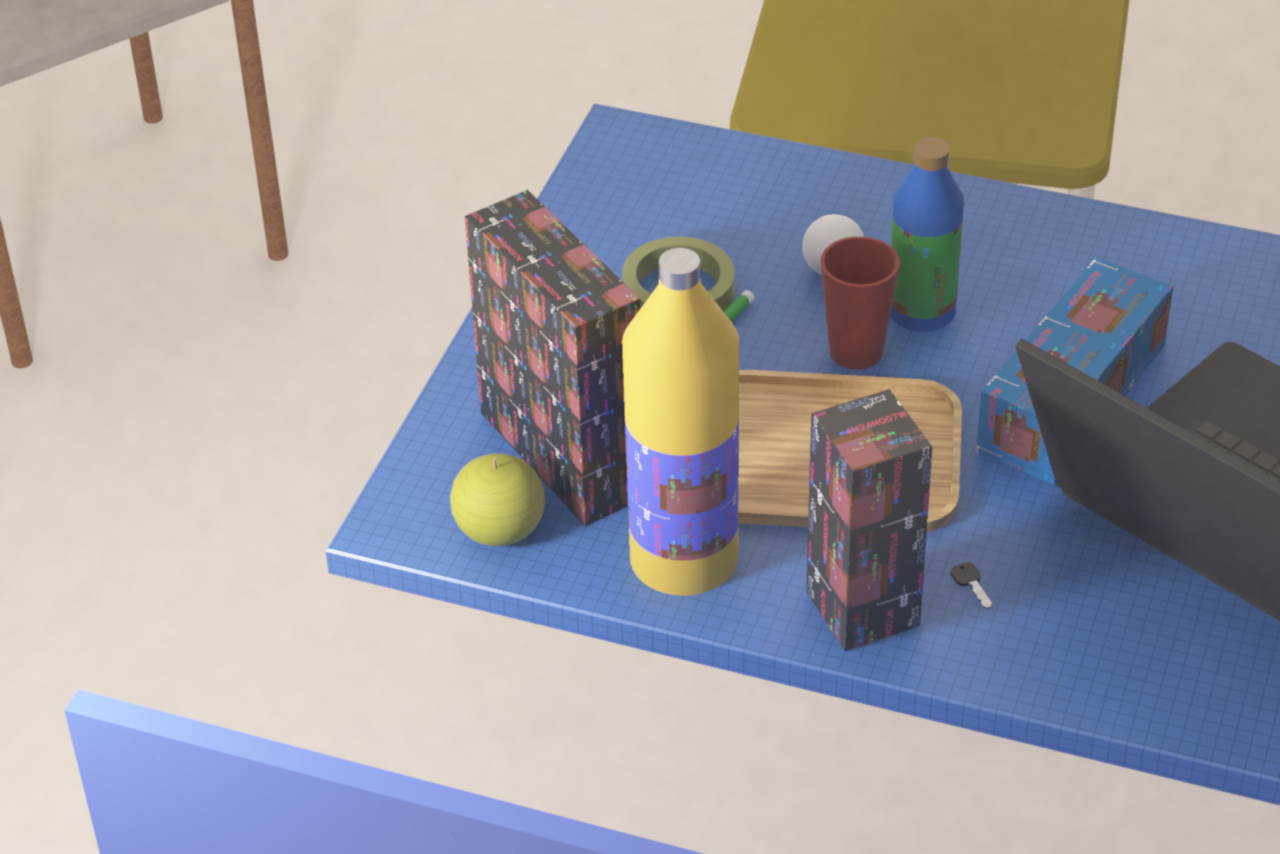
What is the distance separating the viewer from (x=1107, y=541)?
2.26 metres

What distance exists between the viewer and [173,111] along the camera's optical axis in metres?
4.03

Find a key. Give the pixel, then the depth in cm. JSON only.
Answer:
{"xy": [971, 579], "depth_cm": 222.4}

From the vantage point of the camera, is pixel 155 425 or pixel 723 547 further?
pixel 155 425

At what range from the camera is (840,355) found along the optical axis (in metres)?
2.41

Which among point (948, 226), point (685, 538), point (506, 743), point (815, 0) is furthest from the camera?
point (815, 0)

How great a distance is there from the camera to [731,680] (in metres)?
3.20

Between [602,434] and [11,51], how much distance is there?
1.42 m

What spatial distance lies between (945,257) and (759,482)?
0.27 m

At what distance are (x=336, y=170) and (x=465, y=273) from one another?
301 mm

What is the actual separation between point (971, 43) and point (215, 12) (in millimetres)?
1379

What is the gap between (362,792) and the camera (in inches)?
72.20

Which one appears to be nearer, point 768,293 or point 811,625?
point 811,625

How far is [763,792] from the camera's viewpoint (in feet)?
10.09

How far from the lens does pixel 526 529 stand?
2240 millimetres

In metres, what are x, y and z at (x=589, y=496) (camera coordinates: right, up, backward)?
(-0.041, -0.057, -2.262)

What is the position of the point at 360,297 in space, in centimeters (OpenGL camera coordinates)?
(-37.4, 17.3, -371.1)

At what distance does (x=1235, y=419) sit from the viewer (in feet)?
7.68
